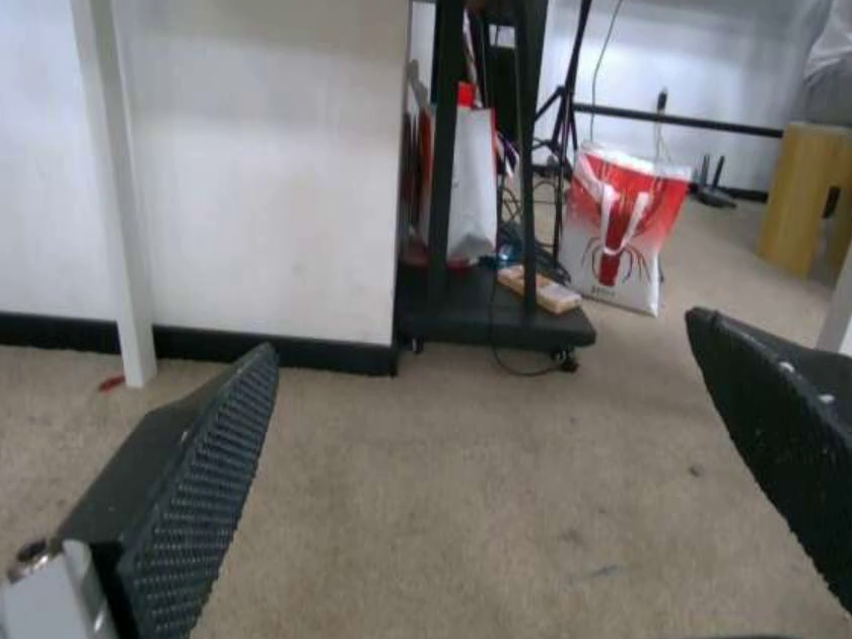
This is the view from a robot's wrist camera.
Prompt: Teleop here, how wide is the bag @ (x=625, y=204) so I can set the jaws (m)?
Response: 0.26

